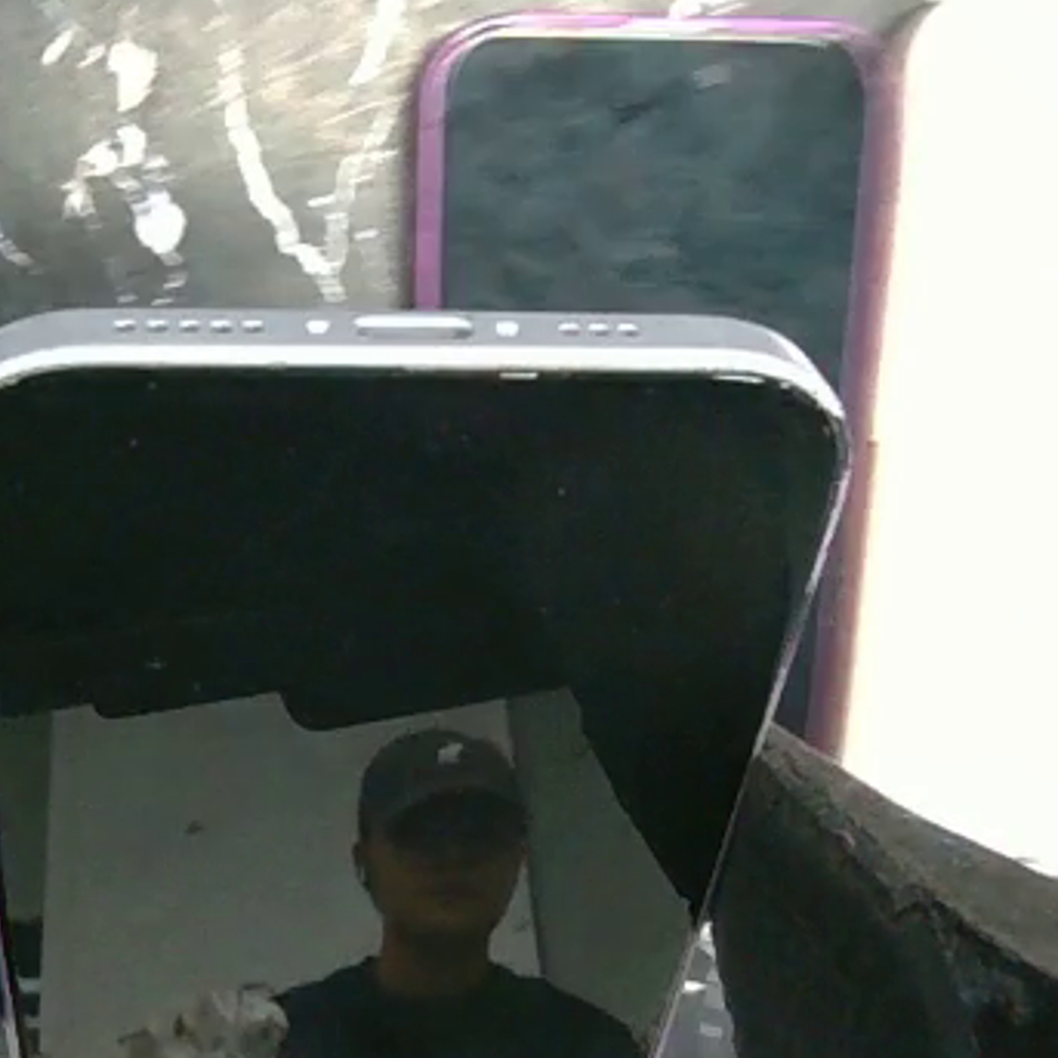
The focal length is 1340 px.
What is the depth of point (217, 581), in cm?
10.2
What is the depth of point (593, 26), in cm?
20.0
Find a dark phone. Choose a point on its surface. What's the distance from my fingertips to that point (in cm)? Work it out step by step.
Where the fingertips would meet: at (364, 730), depth ≈ 14.9 cm
Dark phone: at (643, 143), depth ≈ 20.3 cm
Forward = object depth − fingertip depth = 20.3 − 14.9 = 5.4 cm
Right of the fingertips ≈ 4.2 cm
Down from the fingertips ≈ -8.3 cm
Straight-line distance = √(forward² + right² + down²) = √(5.4² + 4.2² + (-8.3)²) = 10.8 cm
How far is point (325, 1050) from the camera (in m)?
0.13
